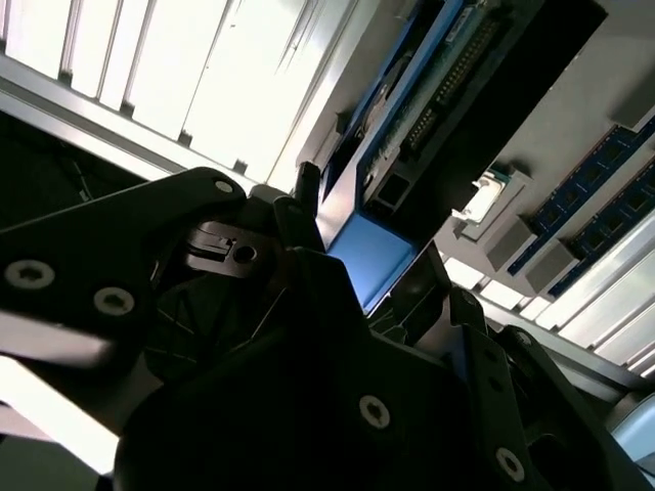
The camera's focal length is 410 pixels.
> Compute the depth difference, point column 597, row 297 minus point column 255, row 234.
around 20.6 cm
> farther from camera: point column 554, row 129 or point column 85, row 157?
point column 85, row 157
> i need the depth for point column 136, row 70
around 24.4 cm
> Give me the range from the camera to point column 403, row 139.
around 10.7 cm
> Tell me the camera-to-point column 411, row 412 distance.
around 7.5 cm
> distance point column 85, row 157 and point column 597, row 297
around 125.5 cm
